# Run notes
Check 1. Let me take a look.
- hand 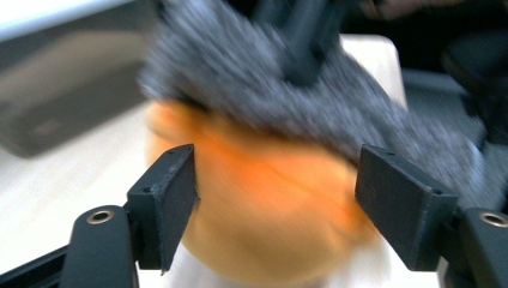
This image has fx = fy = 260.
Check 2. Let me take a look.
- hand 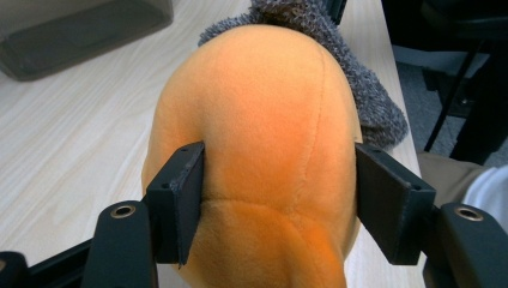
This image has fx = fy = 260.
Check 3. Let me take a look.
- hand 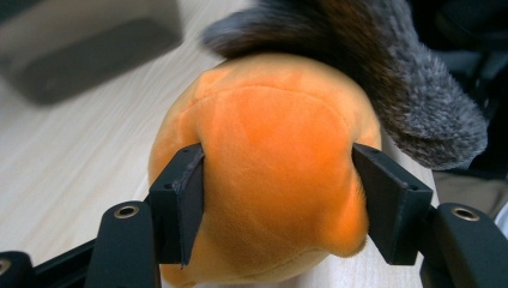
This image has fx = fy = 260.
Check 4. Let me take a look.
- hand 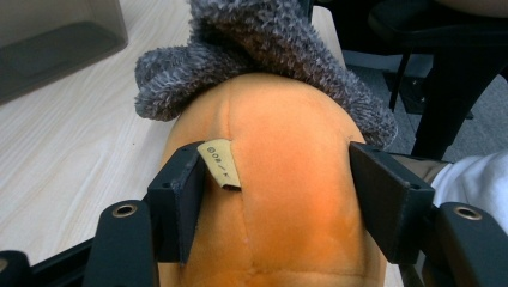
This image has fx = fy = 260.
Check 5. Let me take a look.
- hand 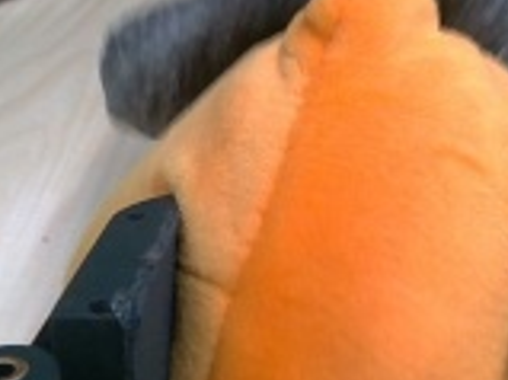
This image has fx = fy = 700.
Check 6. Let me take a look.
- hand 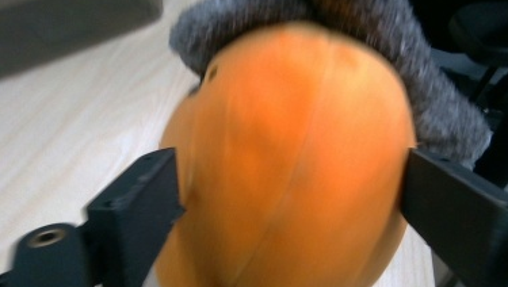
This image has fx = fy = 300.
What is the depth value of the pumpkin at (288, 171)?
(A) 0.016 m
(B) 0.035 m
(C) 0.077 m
C
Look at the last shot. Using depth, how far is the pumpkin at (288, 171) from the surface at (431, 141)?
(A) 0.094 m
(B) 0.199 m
A
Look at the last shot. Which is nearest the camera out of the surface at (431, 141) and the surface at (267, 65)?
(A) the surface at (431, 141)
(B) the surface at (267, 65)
B
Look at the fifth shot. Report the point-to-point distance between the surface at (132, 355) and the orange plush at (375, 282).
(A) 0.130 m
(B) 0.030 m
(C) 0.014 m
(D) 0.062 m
B
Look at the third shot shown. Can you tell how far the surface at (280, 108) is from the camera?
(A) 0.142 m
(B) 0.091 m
B
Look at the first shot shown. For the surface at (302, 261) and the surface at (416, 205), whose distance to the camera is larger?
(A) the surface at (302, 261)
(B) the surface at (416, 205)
A
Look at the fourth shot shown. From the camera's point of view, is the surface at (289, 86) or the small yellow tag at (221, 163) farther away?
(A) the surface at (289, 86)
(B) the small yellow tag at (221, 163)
A
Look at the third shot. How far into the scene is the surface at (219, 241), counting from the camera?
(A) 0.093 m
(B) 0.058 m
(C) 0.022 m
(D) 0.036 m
A
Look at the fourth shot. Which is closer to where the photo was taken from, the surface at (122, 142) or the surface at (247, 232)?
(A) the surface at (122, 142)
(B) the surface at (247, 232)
B
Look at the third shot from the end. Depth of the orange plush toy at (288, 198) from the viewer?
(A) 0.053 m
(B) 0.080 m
B
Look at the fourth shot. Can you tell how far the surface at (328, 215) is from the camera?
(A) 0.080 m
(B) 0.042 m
A
